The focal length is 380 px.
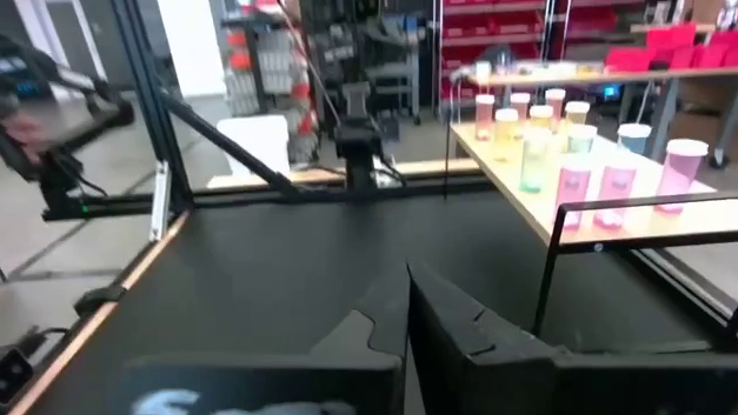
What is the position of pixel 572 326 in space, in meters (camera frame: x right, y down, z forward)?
(0.228, 0.133, 0.422)

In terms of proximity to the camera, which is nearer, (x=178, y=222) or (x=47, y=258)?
(x=178, y=222)

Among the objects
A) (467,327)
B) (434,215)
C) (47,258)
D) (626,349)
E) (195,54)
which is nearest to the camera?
(467,327)

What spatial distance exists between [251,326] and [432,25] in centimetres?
435.4

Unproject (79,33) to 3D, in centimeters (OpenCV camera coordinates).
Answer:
(-341.0, -205.1, 443.7)

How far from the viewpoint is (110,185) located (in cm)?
314.9

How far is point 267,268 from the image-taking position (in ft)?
1.846

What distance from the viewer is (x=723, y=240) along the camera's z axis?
31.5cm

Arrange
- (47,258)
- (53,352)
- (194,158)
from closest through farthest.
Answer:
(53,352) < (47,258) < (194,158)

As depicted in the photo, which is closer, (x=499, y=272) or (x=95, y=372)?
(x=95, y=372)

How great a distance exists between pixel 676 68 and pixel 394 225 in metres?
2.745

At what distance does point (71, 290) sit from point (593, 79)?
10.591 ft

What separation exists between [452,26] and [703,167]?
2.648 metres

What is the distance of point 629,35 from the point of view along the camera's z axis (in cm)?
376.5

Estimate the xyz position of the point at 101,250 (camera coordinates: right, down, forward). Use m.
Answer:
(-1.601, 0.261, 2.250)

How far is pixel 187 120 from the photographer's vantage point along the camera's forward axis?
68.4 cm

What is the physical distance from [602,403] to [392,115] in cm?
464.5

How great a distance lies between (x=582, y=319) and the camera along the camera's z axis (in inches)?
17.03

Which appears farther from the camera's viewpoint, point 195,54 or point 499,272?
point 195,54

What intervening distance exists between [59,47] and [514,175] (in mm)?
5870

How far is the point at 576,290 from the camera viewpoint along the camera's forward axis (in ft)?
1.565

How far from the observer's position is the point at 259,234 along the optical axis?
0.657m

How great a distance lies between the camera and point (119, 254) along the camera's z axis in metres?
2.209
